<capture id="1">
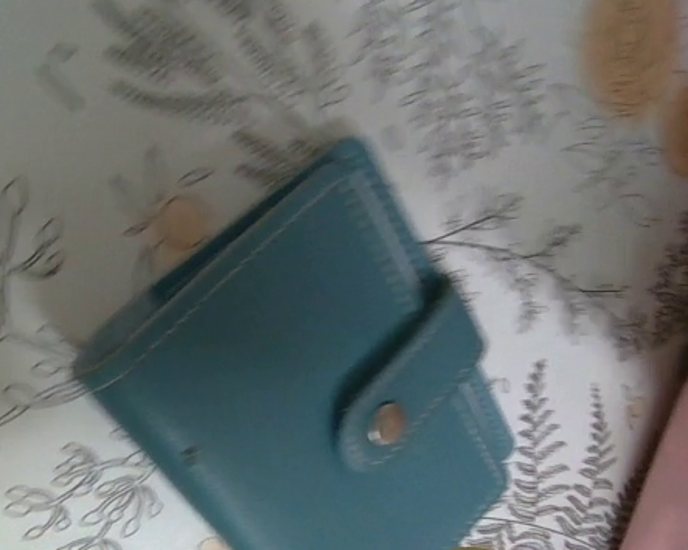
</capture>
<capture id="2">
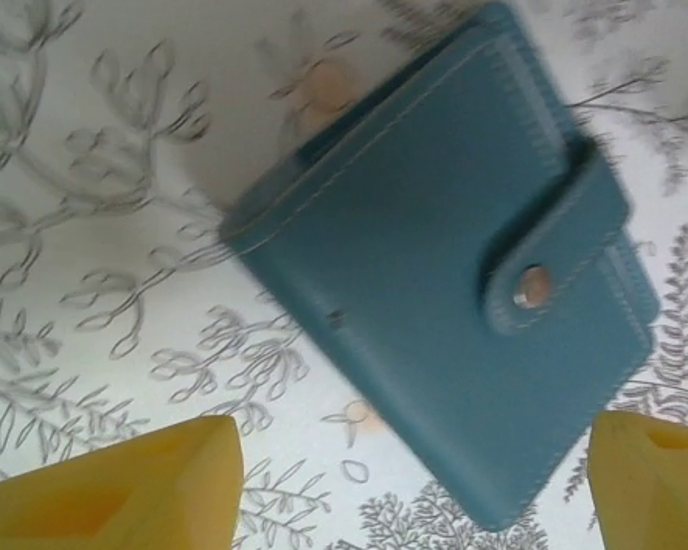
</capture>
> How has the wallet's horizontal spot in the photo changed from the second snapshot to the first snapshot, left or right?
left
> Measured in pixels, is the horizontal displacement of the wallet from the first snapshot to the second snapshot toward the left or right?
right
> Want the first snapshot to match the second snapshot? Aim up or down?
down
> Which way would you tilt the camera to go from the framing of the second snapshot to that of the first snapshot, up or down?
up
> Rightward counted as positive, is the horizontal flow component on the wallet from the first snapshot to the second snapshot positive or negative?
positive
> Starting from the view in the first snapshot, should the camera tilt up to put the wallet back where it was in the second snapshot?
no
